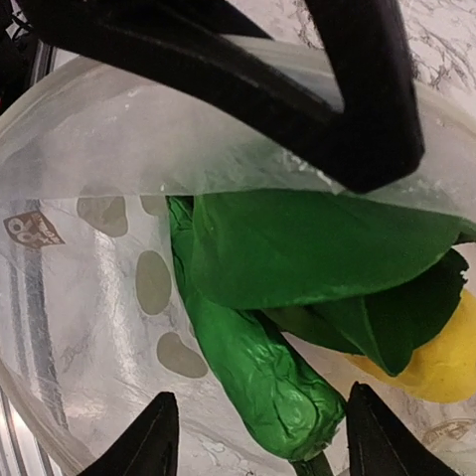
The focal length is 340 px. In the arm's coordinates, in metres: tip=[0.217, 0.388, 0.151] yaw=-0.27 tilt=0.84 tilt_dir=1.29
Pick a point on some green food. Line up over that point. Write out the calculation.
Green food: pixel (291, 411)
Where the gripper would land: (260, 408)
Gap right in the picture ≈ 0.009 m
Gap up in the picture ≈ -0.001 m
Picture right, in the arm's axes = (cos(yaw), sin(yaw)) = (cos(-0.27), sin(-0.27)) = (0.964, -0.267)
Picture up, in the arm's axes = (-sin(yaw), cos(yaw)) = (0.267, 0.964)
Move = gap right × picture right + gap up × picture up = 0.009 × (0.964, -0.267) + (-0.001) × (0.267, 0.964) = (0.008, -0.003) m
New position = tip + move = (0.217, 0.388) + (0.008, -0.003) = (0.225, 0.385) m
Length of the move = √(0.008² + (-0.003)²) = 0.009 m
Lined up to begin with (within 0.02 m)? 0.009 < 0.02, so yes
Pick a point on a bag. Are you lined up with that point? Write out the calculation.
Bag: pixel (60, 271)
Where the gripper would land: (260, 408)
Gap right in the picture ≈ -0.164 m
Gap up in the picture ≈ 0.082 m
Picture right, in the arm's axes = (cos(yaw), sin(yaw)) = (cos(-0.27), sin(-0.27)) = (0.964, -0.267)
Picture up, in the arm's axes = (-sin(yaw), cos(yaw)) = (0.267, 0.964)
Move = gap right × picture right + gap up × picture up = -0.164 × (0.964, -0.267) + 0.082 × (0.267, 0.964) = (-0.136, 0.123) m
New position = tip + move = (0.217, 0.388) + (-0.136, 0.123) = (0.081, 0.511) m
Length of the move = √((-0.136)² + 0.123²) = 0.183 m
Lined up (within 0.02 m)? 0.183 ≥ 0.02, so no
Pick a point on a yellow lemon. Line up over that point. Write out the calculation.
Yellow lemon: pixel (446, 371)
Where the gripper would land: (260, 408)
Gap right in the picture ≈ 0.069 m
Gap up in the picture ≈ 0.006 m
Picture right, in the arm's axes = (cos(yaw), sin(yaw)) = (cos(-0.27), sin(-0.27)) = (0.964, -0.267)
Picture up, in the arm's axes = (-sin(yaw), cos(yaw)) = (0.267, 0.964)
Move = gap right × picture right + gap up × picture up = 0.069 × (0.964, -0.267) + 0.006 × (0.267, 0.964) = (0.068, -0.013) m
New position = tip + move = (0.217, 0.388) + (0.068, -0.013) = (0.285, 0.375) m
Length of the move = √(0.068² + (-0.013)²) = 0.069 m
Lined up to begin with (within 0.02 m)? 0.069 ≥ 0.02, so no
